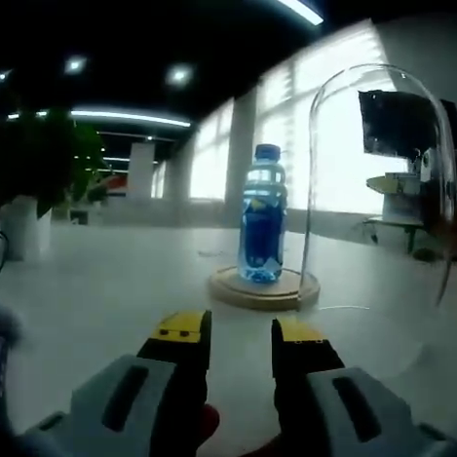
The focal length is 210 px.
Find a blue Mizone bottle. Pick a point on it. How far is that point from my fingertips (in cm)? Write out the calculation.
Where the fingertips would meet: at (245, 304), depth ≈ 12.4 cm
Blue Mizone bottle: at (262, 223), depth ≈ 29.6 cm
Forward = object depth − fingertip depth = 29.6 − 12.4 = 17.2 cm
Right of the fingertips ≈ 2.2 cm
Down from the fingertips ≈ -5.3 cm
Total distance = √(forward² + right² + down²) = √(17.2² + 2.2² + (-5.3)²) = 18.1 cm
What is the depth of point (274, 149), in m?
0.302
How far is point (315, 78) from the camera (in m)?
1.681
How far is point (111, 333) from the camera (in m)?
0.149
